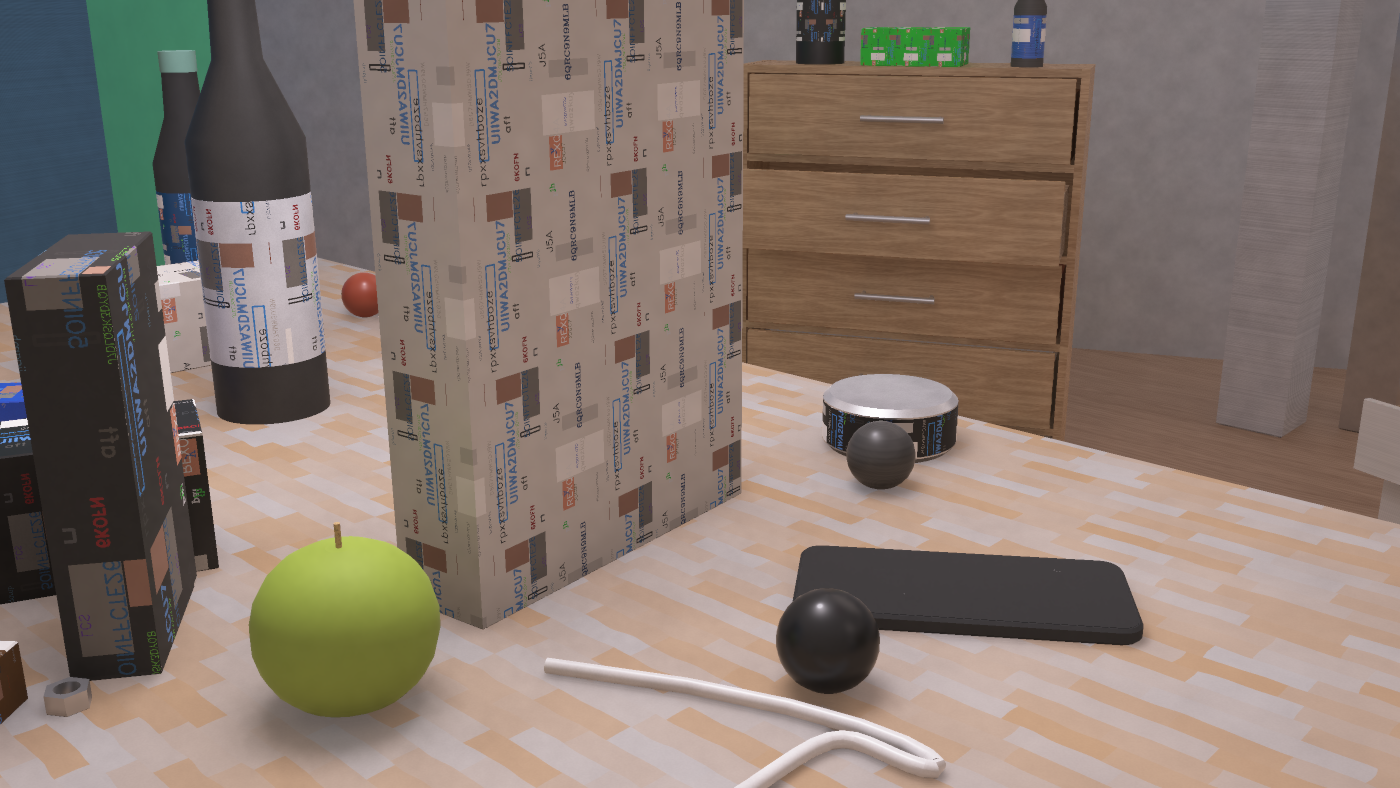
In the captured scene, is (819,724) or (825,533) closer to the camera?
(819,724)

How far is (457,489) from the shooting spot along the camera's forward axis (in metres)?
0.581

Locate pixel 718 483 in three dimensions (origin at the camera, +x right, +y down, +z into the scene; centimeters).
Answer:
(1.0, 5.0, 73.1)

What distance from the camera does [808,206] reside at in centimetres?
227.4

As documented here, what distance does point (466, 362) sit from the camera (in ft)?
1.826

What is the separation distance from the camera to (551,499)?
61.7 centimetres

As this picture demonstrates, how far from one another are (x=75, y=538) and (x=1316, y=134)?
2639mm

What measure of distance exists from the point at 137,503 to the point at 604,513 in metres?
0.218

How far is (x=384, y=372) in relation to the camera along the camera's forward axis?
59.1 cm

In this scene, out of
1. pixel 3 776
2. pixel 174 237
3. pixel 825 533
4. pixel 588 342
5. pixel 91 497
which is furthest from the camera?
pixel 174 237

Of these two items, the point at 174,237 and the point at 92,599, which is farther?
the point at 174,237

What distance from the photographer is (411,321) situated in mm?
572

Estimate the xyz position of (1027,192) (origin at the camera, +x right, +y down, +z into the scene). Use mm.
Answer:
(539, -332, 2147)

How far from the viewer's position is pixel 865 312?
2.390m

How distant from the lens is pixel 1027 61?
87.20 inches

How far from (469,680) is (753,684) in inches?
4.72

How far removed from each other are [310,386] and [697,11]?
406mm
